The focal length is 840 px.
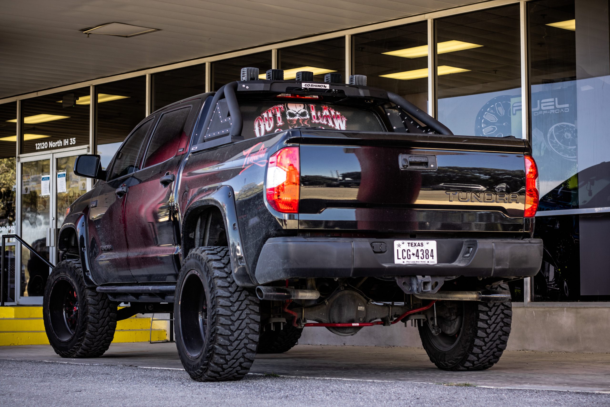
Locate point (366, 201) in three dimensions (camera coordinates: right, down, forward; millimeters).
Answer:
(377, -10, 5176)

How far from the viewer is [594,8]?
9469mm

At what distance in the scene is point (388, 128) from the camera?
22.8ft

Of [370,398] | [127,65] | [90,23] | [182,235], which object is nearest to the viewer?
[370,398]

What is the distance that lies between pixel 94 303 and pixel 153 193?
1651mm

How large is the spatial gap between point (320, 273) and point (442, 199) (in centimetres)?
99

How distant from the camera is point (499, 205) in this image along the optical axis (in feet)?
18.1

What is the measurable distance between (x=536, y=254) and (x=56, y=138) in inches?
482

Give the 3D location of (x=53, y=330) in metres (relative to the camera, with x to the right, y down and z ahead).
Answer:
(-2.49, 1.25, 8.28)

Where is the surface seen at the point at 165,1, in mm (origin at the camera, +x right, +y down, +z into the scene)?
(-1748, -2535, 10516)

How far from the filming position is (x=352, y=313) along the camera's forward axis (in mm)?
5750

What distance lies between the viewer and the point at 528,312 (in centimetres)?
949

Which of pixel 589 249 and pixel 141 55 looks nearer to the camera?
pixel 589 249

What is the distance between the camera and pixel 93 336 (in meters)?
7.82

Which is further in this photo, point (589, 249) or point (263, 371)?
point (589, 249)

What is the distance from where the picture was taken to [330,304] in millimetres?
5727

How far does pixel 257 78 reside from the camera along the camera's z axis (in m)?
6.59

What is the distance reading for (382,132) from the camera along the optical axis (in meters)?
5.26

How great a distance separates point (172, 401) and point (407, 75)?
7.30 meters

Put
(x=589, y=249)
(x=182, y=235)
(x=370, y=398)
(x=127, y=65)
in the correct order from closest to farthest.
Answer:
1. (x=370, y=398)
2. (x=182, y=235)
3. (x=589, y=249)
4. (x=127, y=65)

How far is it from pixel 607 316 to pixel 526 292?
1083 mm

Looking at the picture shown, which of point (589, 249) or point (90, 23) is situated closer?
point (589, 249)

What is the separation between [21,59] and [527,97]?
803cm
